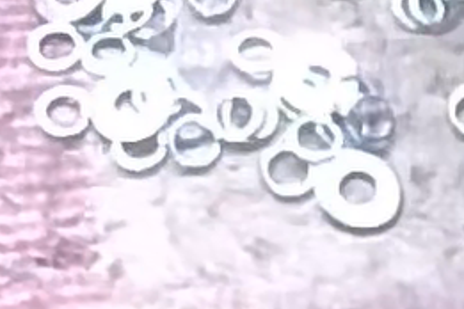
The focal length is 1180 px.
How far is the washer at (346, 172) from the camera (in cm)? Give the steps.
Edge pixels: (313, 189), (402, 190)
True size ≈ 2.3 cm
Size in the image = √((402 − 313)² + (190 − 189)²) = 89 px
Depth = focal length × true size / size in the image = 1180 × 2.3 / 89 = 30.5 cm
